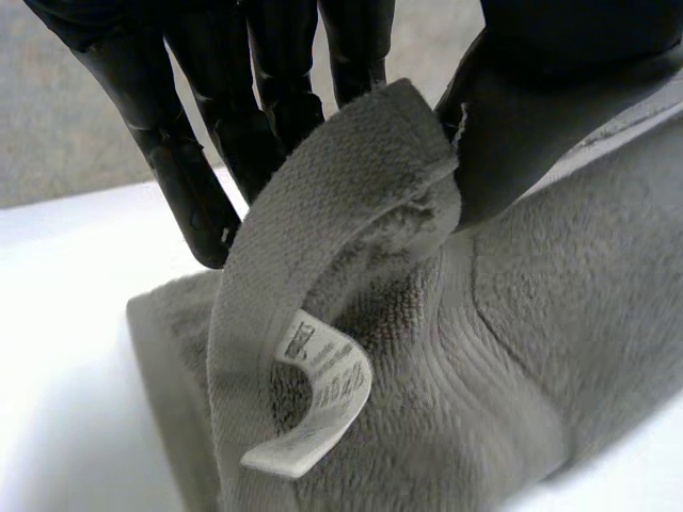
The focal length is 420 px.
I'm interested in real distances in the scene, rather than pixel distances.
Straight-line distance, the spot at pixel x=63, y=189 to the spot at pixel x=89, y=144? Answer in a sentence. Taking depth into account, the spot at pixel x=63, y=189 and the spot at pixel x=89, y=144 are 0.066 m apart.
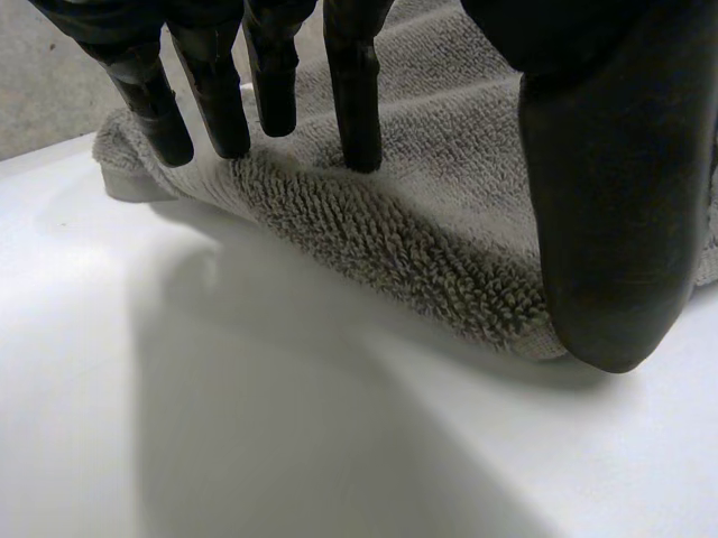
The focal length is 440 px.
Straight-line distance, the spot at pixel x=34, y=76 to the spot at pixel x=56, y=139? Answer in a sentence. Taking depth into account, the spot at pixel x=34, y=76 and the spot at pixel x=56, y=139 are 0.071 m apart.
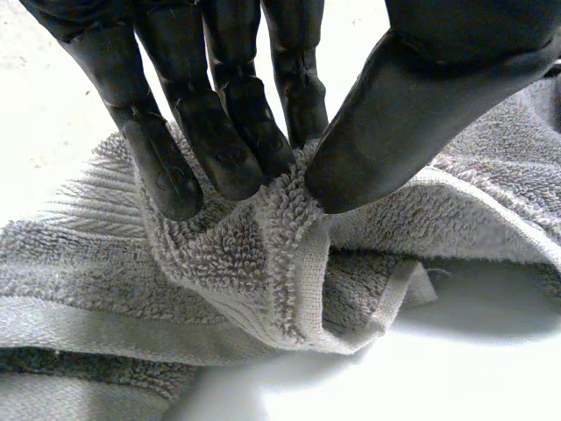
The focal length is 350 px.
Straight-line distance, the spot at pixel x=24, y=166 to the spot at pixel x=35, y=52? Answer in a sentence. Taking depth into account, the spot at pixel x=24, y=166 and the spot at pixel x=35, y=52 are 0.189 m apart.
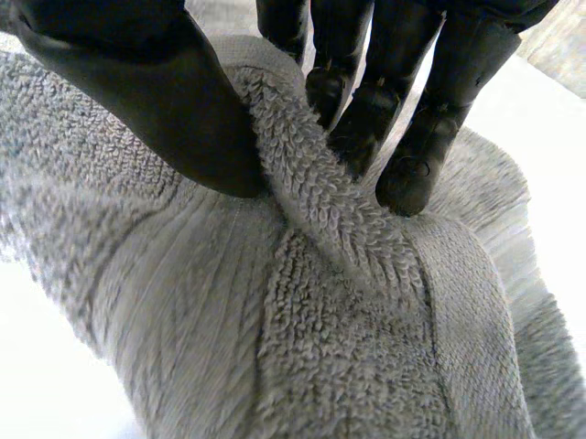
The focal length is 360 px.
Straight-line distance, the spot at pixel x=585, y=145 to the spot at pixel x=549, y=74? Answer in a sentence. Taking depth into account, the spot at pixel x=585, y=145 and the spot at pixel x=549, y=74 are 0.163 m apart.
